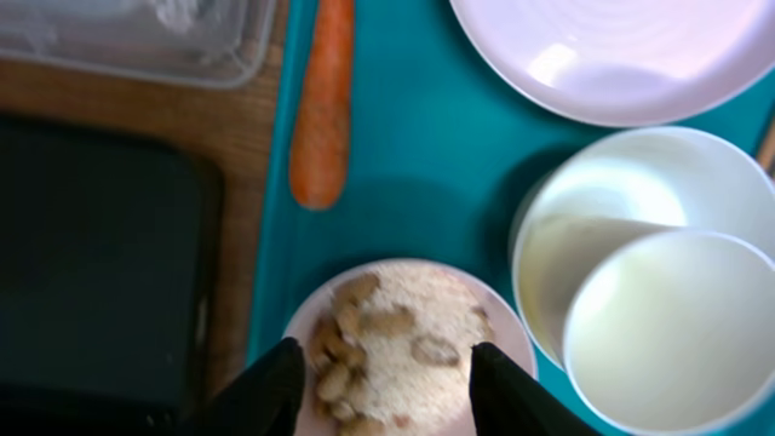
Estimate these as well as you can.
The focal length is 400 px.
Prompt: how far to the carrot at <321, 133> from gripper tips in each direction
(Unit: metres) Reply in plain English.
Response: 0.031 m left, 0.027 m up and 0.110 m forward in the hand's frame.

Prompt: how far to the pale-pink plate at <623, 62> from gripper tips in each direction
(Unit: metres) Reply in plain English.
Response: 0.118 m right, 0.057 m up and 0.140 m forward in the hand's frame.

